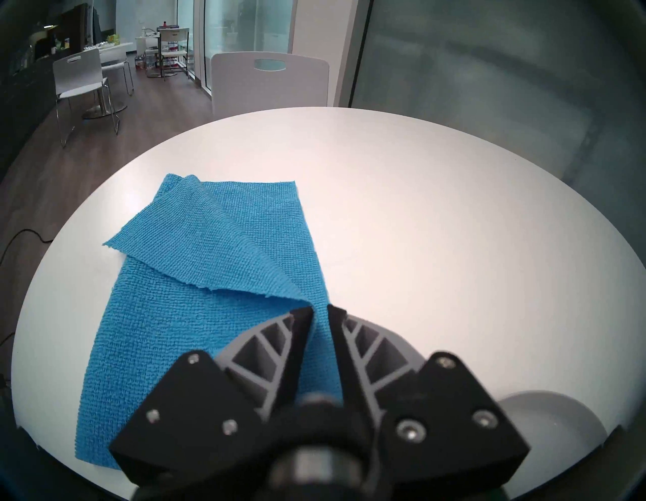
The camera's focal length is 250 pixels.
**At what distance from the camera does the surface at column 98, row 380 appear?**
0.099 m

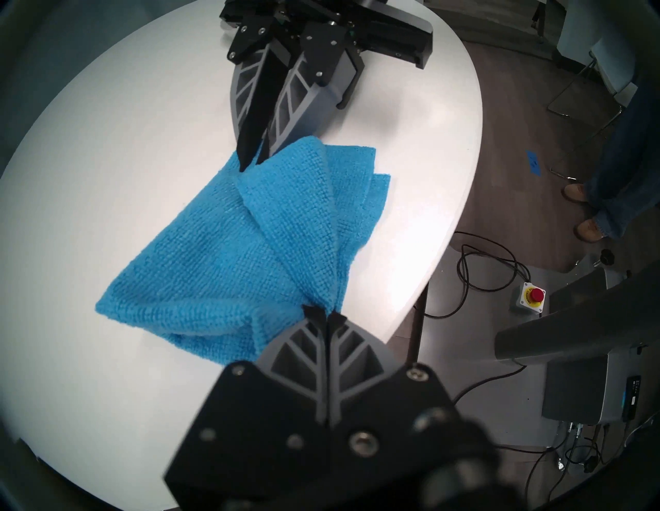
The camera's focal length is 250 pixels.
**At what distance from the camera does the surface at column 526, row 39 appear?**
1.430 m

